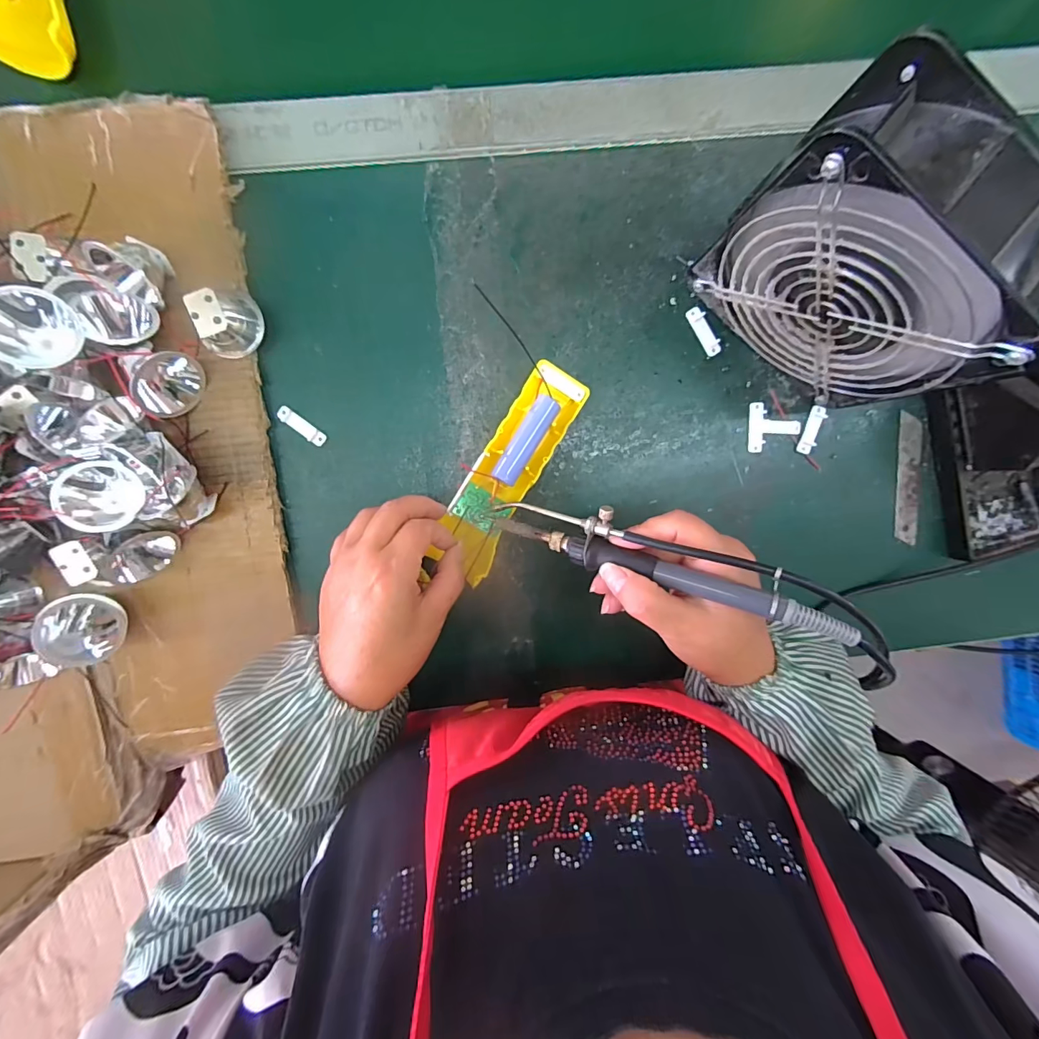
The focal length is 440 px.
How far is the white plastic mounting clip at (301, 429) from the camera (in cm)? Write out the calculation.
Edge pixels: (278, 410), (325, 443)
Physical size across the view ≈ 4.2 cm
Size in the image = sqrt((325 - 278)^2 + (443 - 410)^2) = 57 px
Distance from the camera = focal length * physical size / size in the image = 440 * 4.2 / 57 = 32.4 cm
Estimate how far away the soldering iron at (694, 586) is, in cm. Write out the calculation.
Edge pixels: (499, 505), (894, 677)
Physical size across the view ≈ 23.7 cm
Size in the image = sqrt((894 - 499)^2 + (677 - 505)^2) = 431 px
Distance from the camera = focal length * physical size / size in the image = 440 * 23.7 / 431 = 24.2 cm
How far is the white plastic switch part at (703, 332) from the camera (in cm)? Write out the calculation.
Edge pixels: (691, 307), (717, 355)
Physical size across the view ≈ 4.0 cm
Size in the image = sqrt((717 - 691)^2 + (355 - 307)^2) = 55 px
Distance from the camera = focal length * physical size / size in the image = 440 * 4.0 / 55 = 32.0 cm
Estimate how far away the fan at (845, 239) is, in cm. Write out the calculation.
Edge pixels: (1021, 115), (779, 371)
Physical size across the view ≈ 20.3 cm
Size in the image = sqrt((1021 - 779)^2 + (371 - 115)^2) = 352 px
Distance from the camera = focal length * physical size / size in the image = 440 * 20.3 / 352 = 25.4 cm
